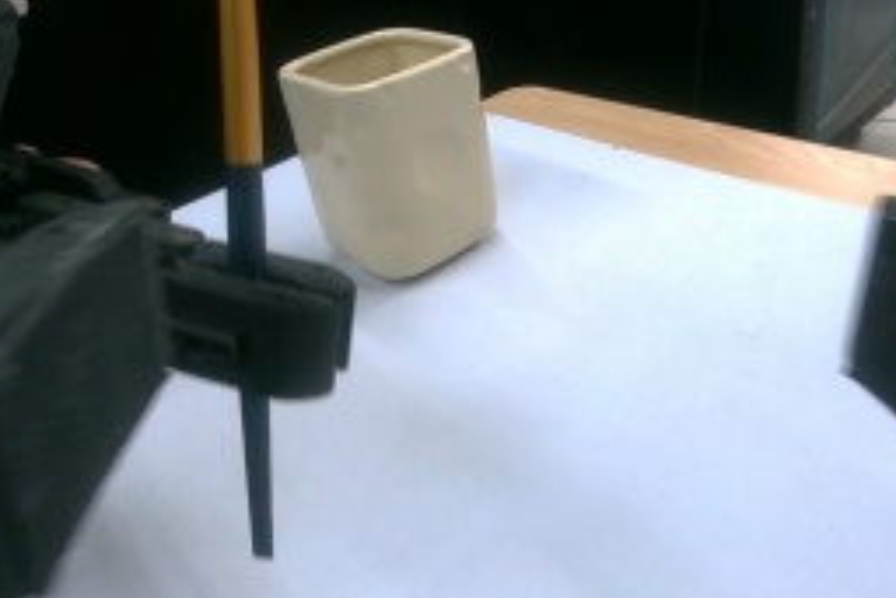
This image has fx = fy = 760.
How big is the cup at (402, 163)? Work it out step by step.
Real size: about 13.2 cm
Edges: (368, 33), (430, 266)
Apparent size = sqrt((430 - 368)^2 + (266 - 33)^2) = 241 px
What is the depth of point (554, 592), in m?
0.232
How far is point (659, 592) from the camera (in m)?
0.227
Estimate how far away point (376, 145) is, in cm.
35.0
